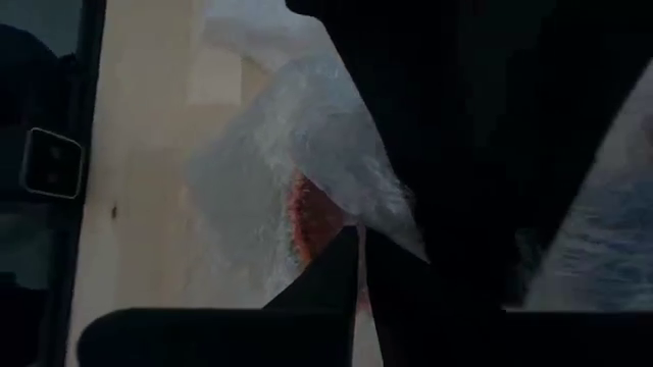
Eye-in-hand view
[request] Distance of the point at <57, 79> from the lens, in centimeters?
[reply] about 27 cm
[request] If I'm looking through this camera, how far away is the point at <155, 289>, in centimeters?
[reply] about 23 cm
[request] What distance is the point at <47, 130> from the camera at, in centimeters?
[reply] about 24 cm
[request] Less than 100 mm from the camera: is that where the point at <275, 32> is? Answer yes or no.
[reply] no
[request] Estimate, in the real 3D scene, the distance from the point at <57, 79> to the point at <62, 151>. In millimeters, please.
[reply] about 72 mm
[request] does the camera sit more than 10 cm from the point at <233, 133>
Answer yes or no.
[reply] yes
